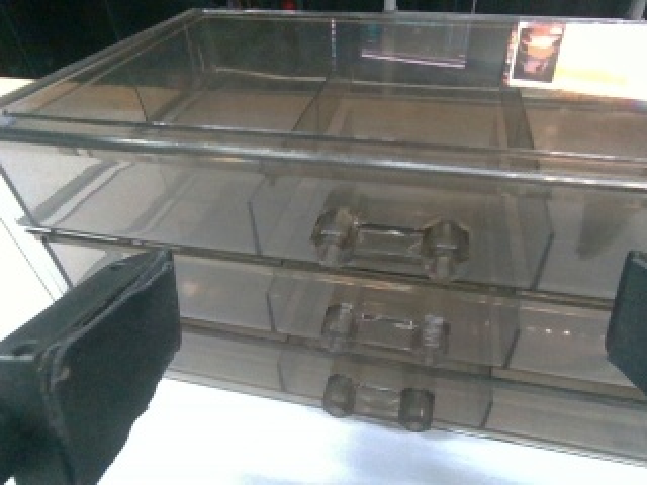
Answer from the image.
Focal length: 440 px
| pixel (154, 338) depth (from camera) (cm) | 7.9 |
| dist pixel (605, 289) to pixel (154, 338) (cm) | 9.9 |
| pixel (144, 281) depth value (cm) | 7.6 |
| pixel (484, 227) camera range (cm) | 9.7 |
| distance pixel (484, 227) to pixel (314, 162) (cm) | 4.1 |
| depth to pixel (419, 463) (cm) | 14.5 |
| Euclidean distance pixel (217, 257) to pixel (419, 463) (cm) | 9.5 |
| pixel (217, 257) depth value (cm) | 12.6 |
